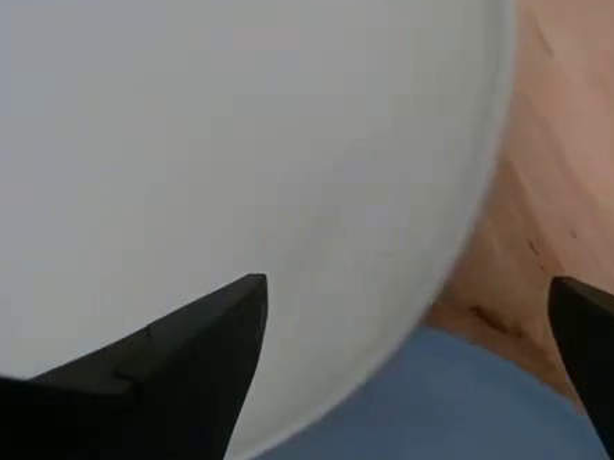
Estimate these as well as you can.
(1) How far apart are the fingertips and the matte pale plate at 207,122?
Solution: 9.1 cm
